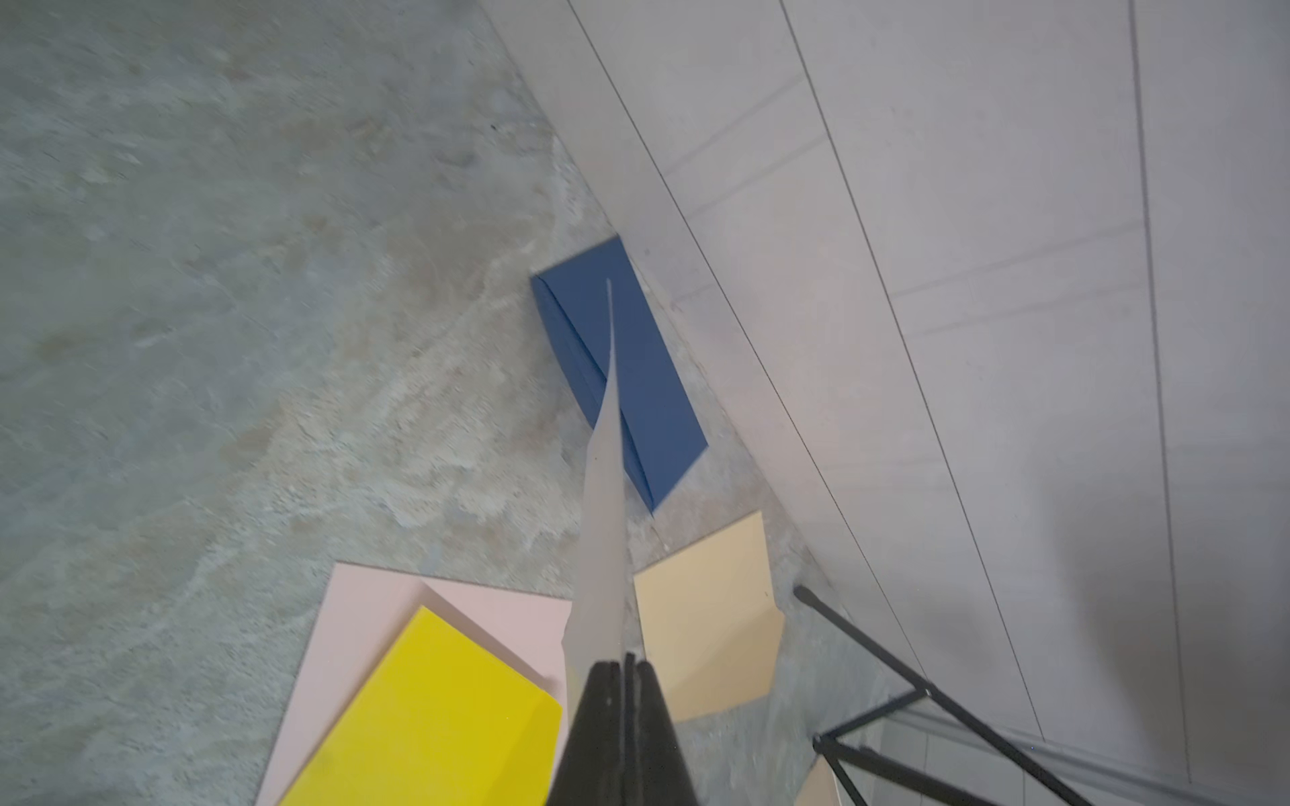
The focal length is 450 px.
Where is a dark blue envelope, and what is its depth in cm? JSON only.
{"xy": [665, 443], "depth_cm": 43.1}
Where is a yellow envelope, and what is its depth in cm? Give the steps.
Position in the image: (705, 597)
Opposite edges: (694, 543), (730, 706)
Apparent size = sqrt((730 - 694)**2 + (706 - 543)**2) = 167 px
Physical size ~ 16.4 cm
Depth = focal length * physical size / apparent size = 450 * 16.4 / 167 = 44.2 cm
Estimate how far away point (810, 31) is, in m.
0.298
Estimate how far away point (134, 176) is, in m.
0.207
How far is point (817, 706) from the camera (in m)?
0.584
